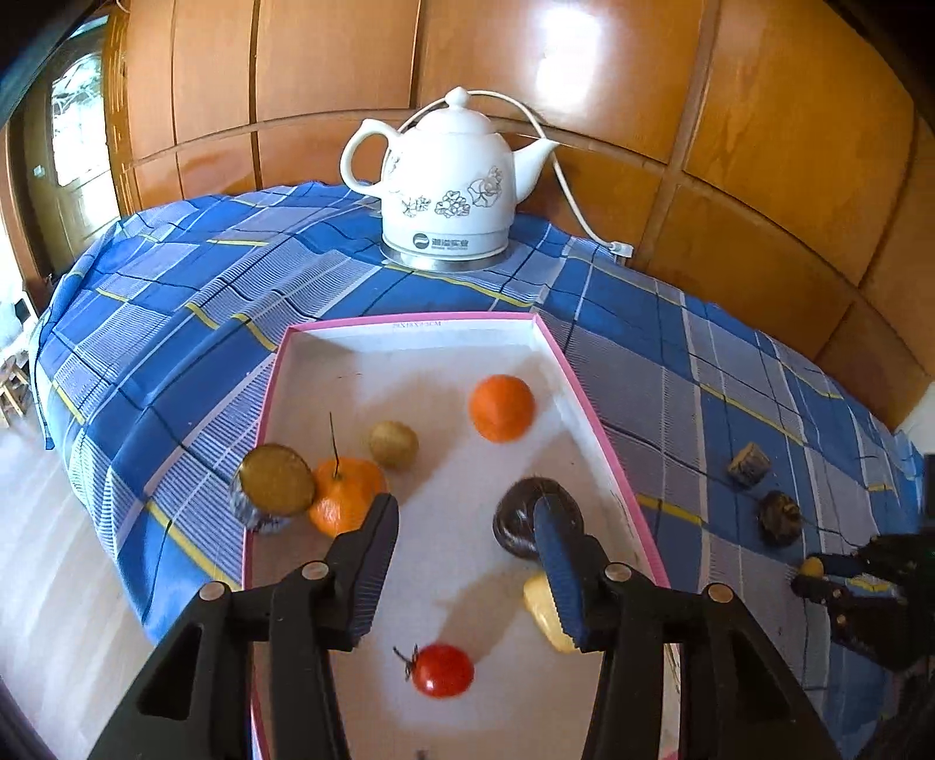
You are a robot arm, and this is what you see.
### Let me check the distance from the small tan fruit near (x=394, y=444) to the cherry tomato near (x=442, y=671).
11.8 cm

### Is the cherry tomato or the dark brown fruit near (x=518, y=517) the nearer one?
The cherry tomato

### Measure the width of the small tan fruit near (x=394, y=444) from the image.
2.9 cm

### What is the true 3D distance from the pink-rimmed tray near (x=448, y=526) to the white electric kettle near (x=447, y=187)?
29.2 cm

